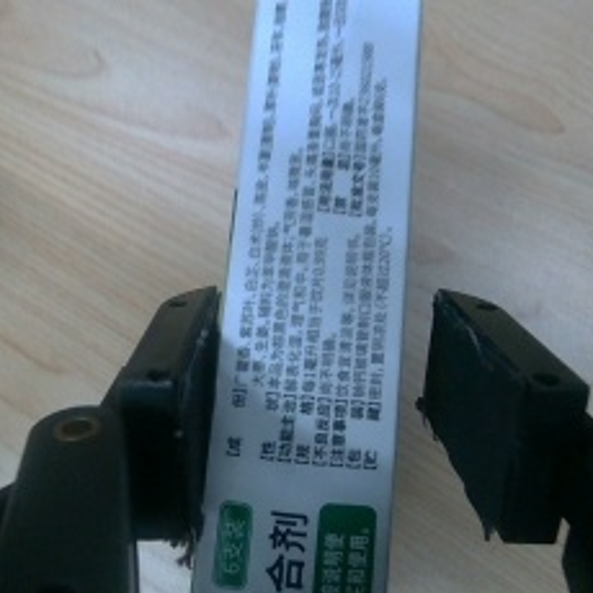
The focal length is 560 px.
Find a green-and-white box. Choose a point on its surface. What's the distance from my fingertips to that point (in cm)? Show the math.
Where the fingertips would meet: pixel (314, 341), depth ≈ 11.2 cm
Green-and-white box: pixel (292, 560), depth ≈ 7.7 cm
Ahead = object depth − fingertip depth = 7.7 − 11.2 = -3.5 cm
Right of the fingertips ≈ -0.6 cm
Down from the fingertips ≈ 2.8 cm
Straight-line distance = √(ahead² + right² + down²) = √((-3.5)² + (-0.6)² + 2.8²) = 4.5 cm
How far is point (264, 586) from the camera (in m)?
0.077
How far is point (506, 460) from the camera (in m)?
0.075
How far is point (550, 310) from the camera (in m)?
0.175
